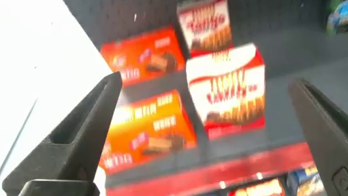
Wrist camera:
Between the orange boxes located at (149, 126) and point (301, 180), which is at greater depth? point (301, 180)
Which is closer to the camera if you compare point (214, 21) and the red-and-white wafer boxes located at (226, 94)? the red-and-white wafer boxes located at (226, 94)
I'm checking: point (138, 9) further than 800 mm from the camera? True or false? false
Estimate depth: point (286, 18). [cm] 48.4 cm
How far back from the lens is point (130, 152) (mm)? 350 mm
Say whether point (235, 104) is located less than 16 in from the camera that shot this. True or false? true
